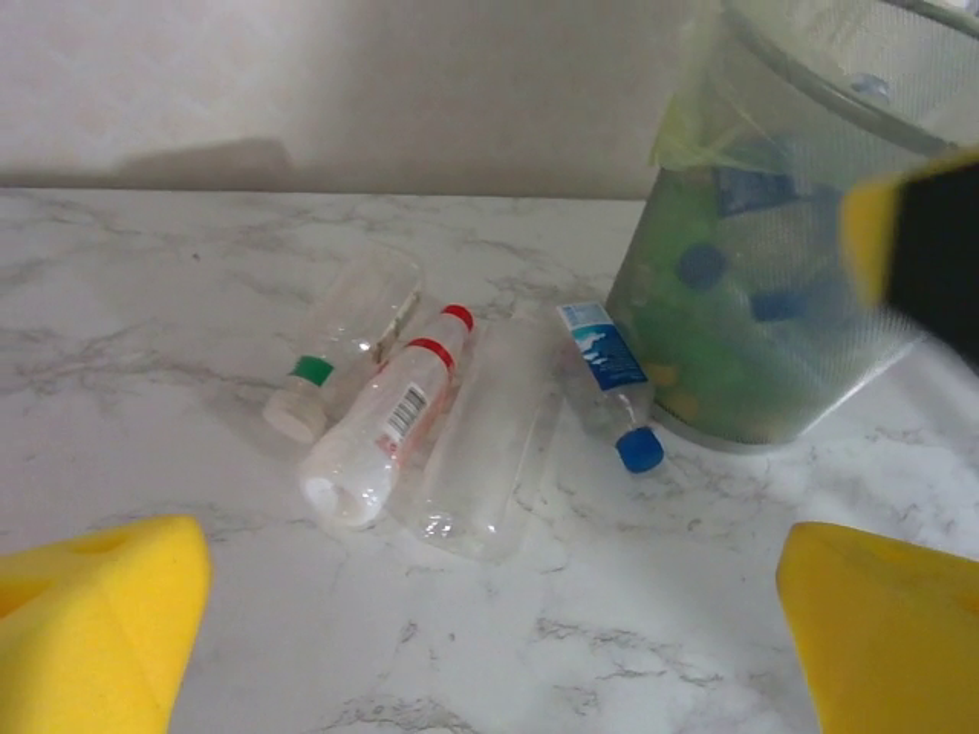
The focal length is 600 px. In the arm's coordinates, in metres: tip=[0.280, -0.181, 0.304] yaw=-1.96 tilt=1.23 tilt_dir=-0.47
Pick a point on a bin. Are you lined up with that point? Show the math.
Bin: pixel (796, 276)
Spot straight below the gripper: below the picture
Offset right in the picture ≈ 0.211 m
Offset up in the picture ≈ 0.239 m
Picture right, in the arm's axes = (cos(yaw), sin(yaw)) = (cos(-1.96), sin(-1.96)) = (-0.379, -0.925)
Picture up, in the arm's axes = (-sin(yaw), cos(yaw)) = (0.925, -0.379)
Move = offset right * picture right + offset up * picture up = 0.211 * (-0.379, -0.925) + 0.239 * (0.925, -0.379) = (0.141, -0.286) m
New position = tip + move = (0.280, -0.181) + (0.141, -0.286) = (0.421, -0.467) m
Length of the move = sqrt(0.141^2 + (-0.286)^2) = 0.319 m
Lined up (within 0.02 m)? 0.319 >= 0.02, so no
